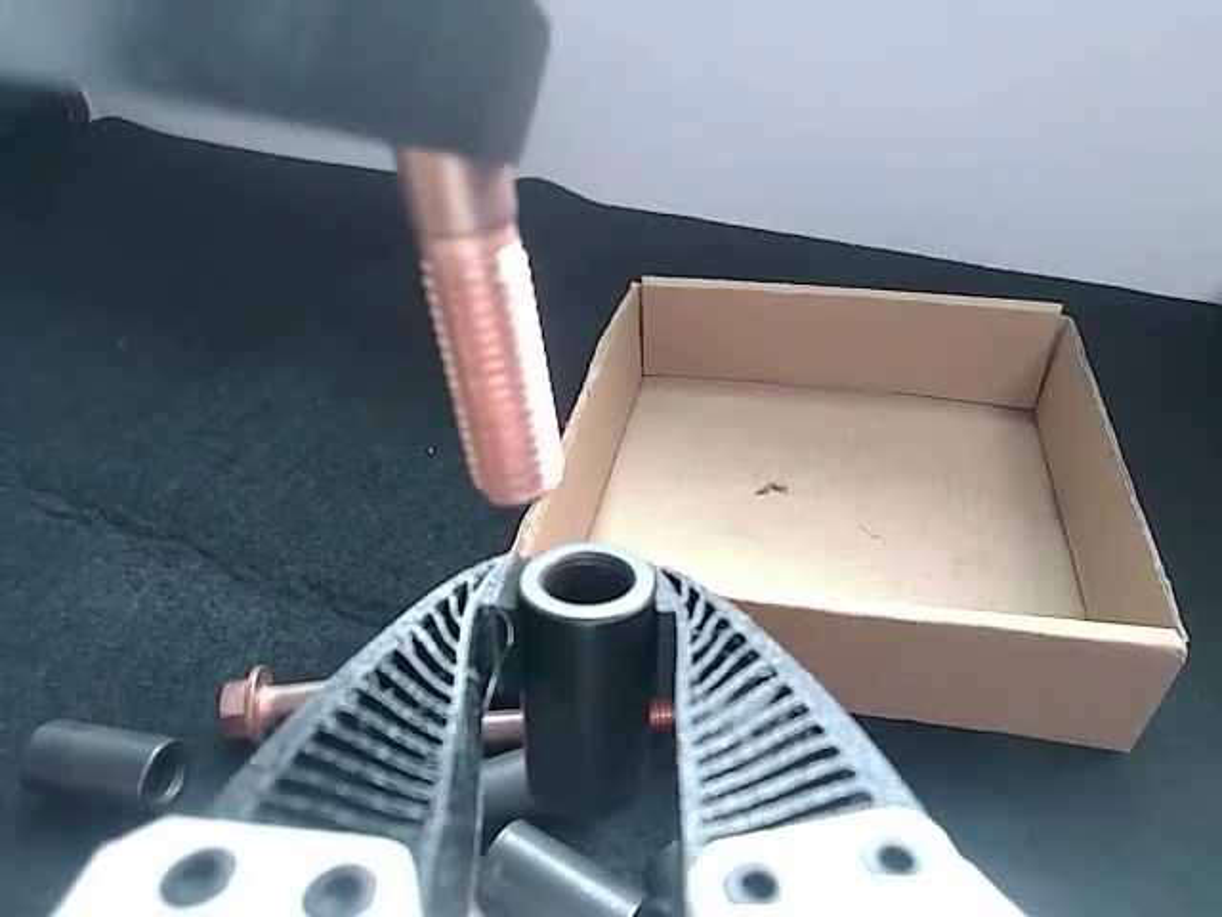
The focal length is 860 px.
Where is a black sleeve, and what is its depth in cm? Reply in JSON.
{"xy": [587, 669], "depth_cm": 11.6}
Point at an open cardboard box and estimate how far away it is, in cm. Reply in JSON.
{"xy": [841, 461], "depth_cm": 31.3}
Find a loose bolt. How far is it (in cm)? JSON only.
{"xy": [258, 702], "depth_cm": 22.8}
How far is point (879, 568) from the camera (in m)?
0.27
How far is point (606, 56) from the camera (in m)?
0.44
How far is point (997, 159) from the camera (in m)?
0.39
